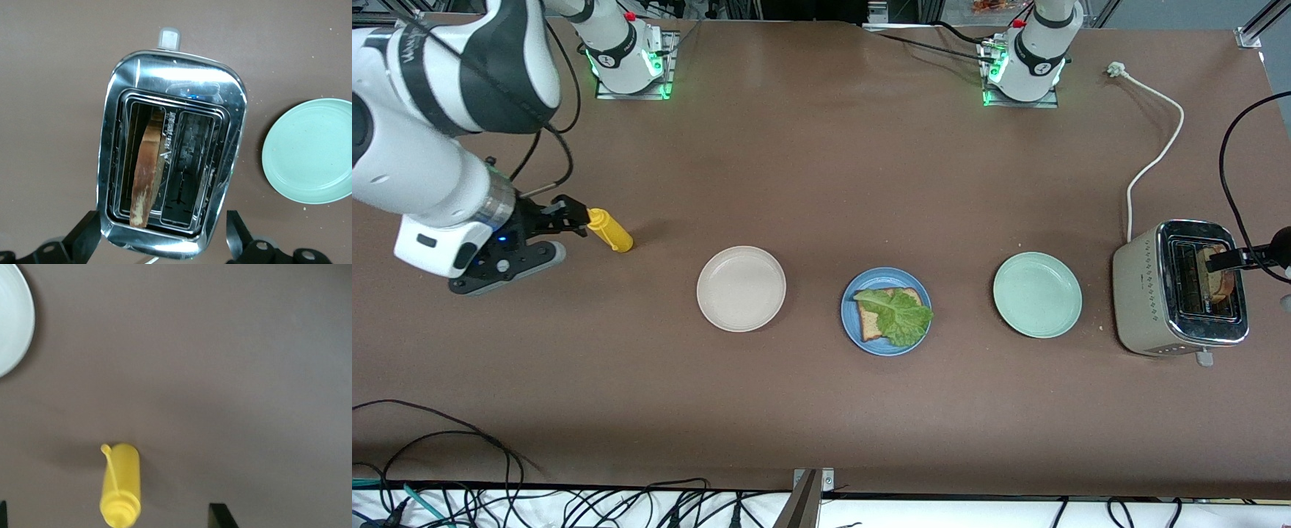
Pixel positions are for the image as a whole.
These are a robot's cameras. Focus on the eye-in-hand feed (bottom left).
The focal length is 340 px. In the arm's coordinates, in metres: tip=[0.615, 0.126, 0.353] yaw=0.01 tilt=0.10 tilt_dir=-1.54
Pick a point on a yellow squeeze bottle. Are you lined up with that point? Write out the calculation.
Yellow squeeze bottle: pixel (121, 486)
Where the gripper would land: (122, 374)
Error right in the picture: about -0.002 m
Error up in the picture: about -0.114 m
Picture right, in the arm's axes = (cos(yaw), sin(yaw)) = (cos(0.01), sin(0.01)) = (1.000, 0.010)
Picture up, in the arm's axes = (-sin(yaw), cos(yaw)) = (-0.010, 1.000)
Move = error right * picture right + error up * picture up = -0.002 * (1.000, 0.010) + (-0.114) * (-0.010, 1.000) = (-0.001, -0.114) m
Goal = tip + move = (0.615, 0.126) + (-0.001, -0.114) = (0.614, 0.012) m
Distance to move = sqrt((-0.001)^2 + (-0.114)^2) = 0.114 m
Lined up (within 0.02 m)? 0.114 >= 0.02, so no
